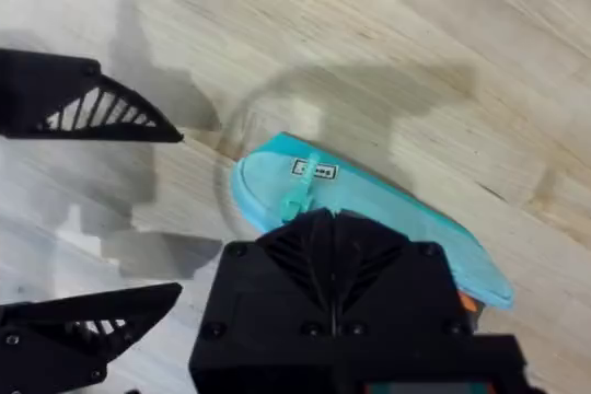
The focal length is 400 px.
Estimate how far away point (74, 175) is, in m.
0.342
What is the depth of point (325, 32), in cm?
32.7
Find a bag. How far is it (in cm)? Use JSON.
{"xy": [276, 180], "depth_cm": 28.5}
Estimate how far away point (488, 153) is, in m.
0.350
